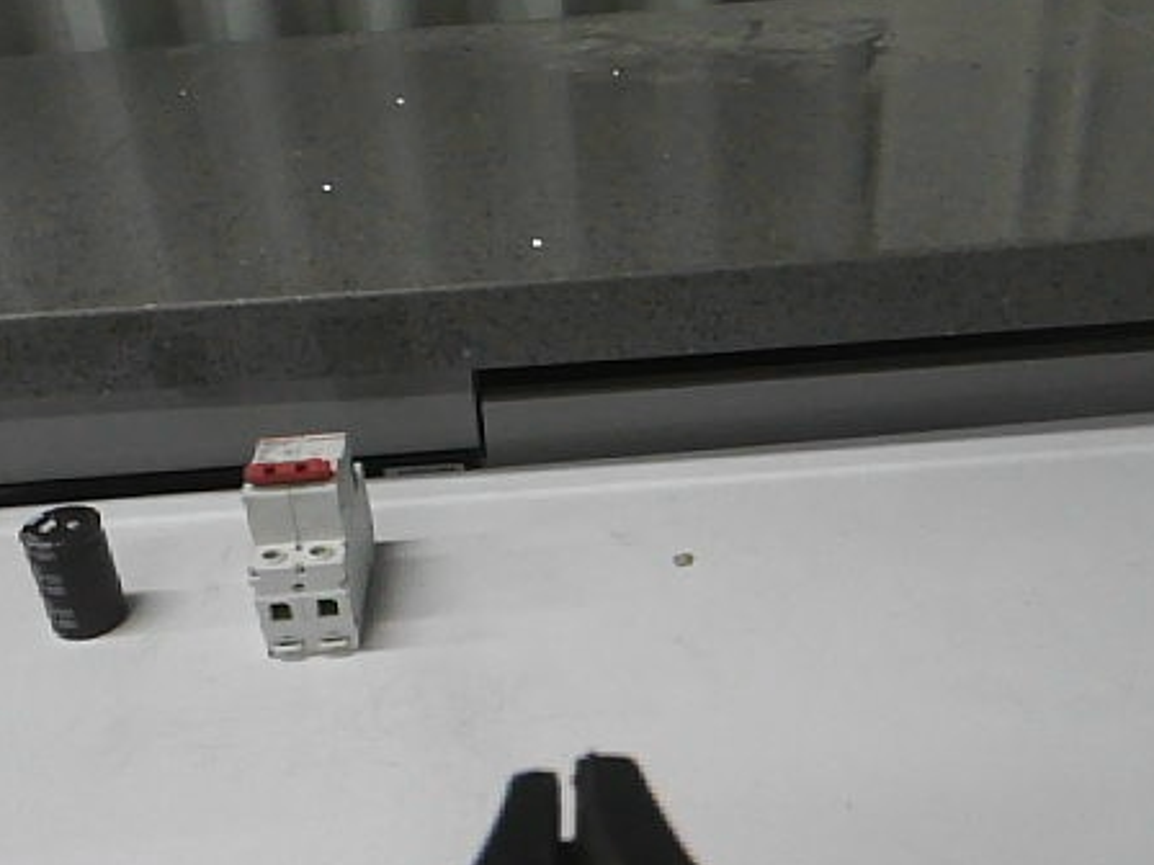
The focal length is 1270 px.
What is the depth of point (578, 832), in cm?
10.2
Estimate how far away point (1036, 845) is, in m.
0.380
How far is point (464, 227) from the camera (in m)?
0.601
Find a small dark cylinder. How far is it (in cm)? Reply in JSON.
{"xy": [68, 552], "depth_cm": 48.5}
